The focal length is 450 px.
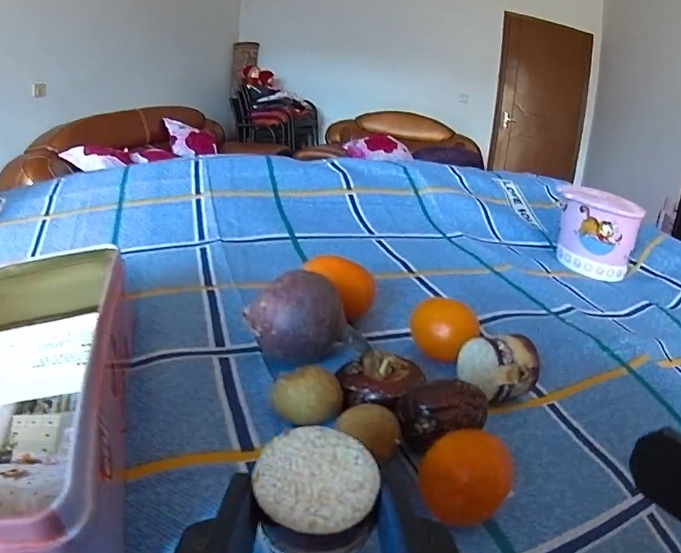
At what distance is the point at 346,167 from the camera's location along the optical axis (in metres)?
0.50

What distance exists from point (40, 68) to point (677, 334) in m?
3.04

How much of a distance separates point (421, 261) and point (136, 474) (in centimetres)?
28.2

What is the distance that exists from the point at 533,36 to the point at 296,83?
236.7cm

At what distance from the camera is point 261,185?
44.2 cm

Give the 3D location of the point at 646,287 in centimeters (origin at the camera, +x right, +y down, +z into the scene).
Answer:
(33.2, -0.8, 39.8)

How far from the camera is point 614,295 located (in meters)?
0.37

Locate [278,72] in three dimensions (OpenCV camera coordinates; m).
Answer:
(-0.590, -2.128, 4.175)

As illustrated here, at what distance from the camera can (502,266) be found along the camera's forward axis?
376 mm

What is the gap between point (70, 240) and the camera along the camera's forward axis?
1.123 ft

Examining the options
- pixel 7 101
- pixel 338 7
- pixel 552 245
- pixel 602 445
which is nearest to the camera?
pixel 602 445

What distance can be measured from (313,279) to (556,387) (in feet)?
0.48

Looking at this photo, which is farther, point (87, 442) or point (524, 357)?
point (524, 357)

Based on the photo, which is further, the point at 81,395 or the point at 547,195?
the point at 547,195

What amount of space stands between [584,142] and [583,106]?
368 mm

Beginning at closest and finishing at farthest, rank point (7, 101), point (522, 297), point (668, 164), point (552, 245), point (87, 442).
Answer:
point (87, 442)
point (522, 297)
point (552, 245)
point (7, 101)
point (668, 164)

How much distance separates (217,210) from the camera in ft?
1.31

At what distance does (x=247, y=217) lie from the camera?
0.40 meters

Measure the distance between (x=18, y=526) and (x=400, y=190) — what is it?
46.0 centimetres

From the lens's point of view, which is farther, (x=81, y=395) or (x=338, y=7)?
(x=338, y=7)

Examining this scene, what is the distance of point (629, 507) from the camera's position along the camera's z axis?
14.1cm

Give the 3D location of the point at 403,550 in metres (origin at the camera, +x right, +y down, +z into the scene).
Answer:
(0.014, 0.054, 0.076)

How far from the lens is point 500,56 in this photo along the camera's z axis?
144.94 inches
